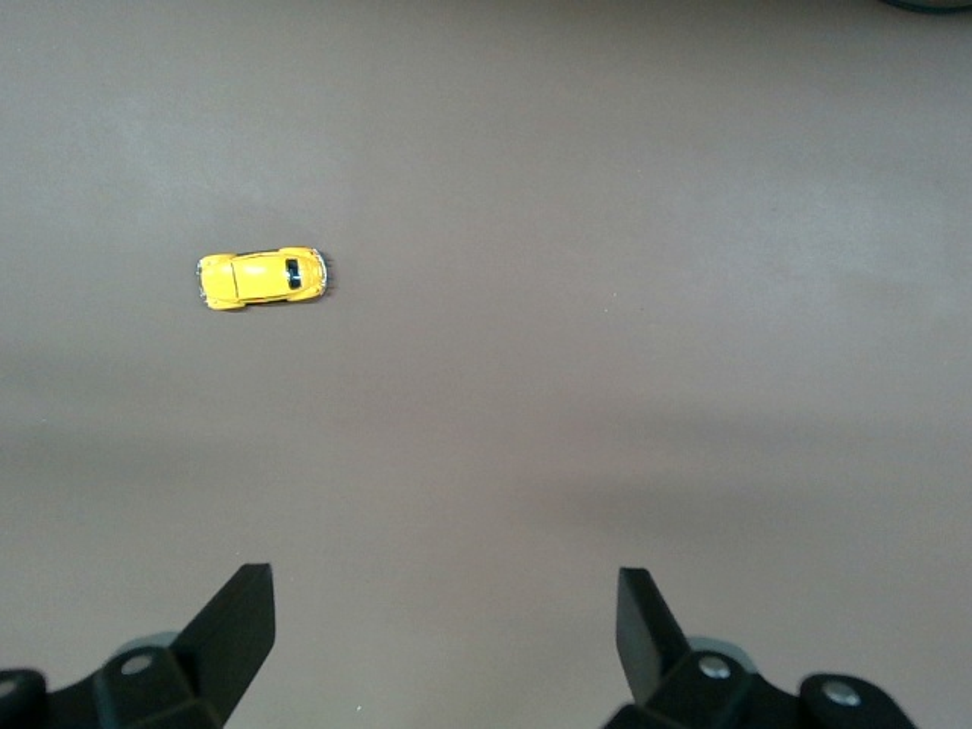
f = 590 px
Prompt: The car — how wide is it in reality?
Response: About 0.041 meters

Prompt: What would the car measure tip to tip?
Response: About 0.107 meters

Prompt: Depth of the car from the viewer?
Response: About 0.487 meters

